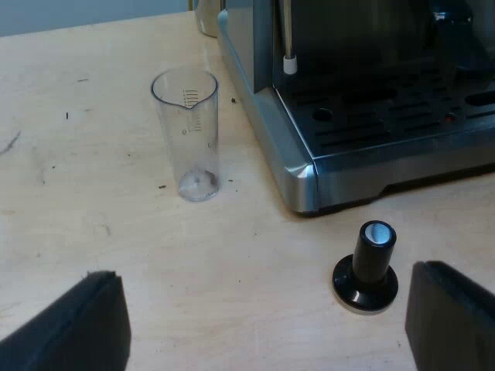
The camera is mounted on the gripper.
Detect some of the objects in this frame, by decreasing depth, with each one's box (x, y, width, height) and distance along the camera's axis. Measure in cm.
1. silver espresso machine: [218, 0, 277, 213]; 43.9 cm
2. clear plastic measuring cup: [152, 67, 67, 135]; 39.6 cm
3. black coffee tamper: [332, 221, 66, 93]; 34.7 cm

